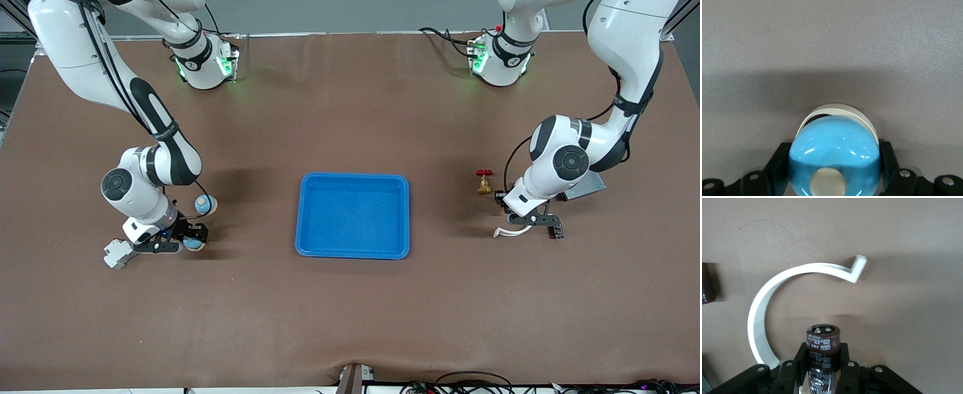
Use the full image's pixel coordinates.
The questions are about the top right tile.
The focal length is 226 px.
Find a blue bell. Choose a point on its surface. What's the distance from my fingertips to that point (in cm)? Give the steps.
Where the fingertips would meet: at (835, 152), depth ≈ 16.4 cm
Blue bell: at (835, 171), depth ≈ 11.5 cm
Forward = object depth − fingertip depth = 11.5 − 16.4 = -4.9 cm
Right of the fingertips ≈ 0.3 cm
Down from the fingertips ≈ -0.8 cm
Distance = √(forward² + right² + down²) = √((-4.9)² + 0.3² + (-0.8)²) = 5.0 cm
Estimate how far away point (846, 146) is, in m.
0.122
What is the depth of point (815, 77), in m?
0.157
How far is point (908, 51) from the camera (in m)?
0.153
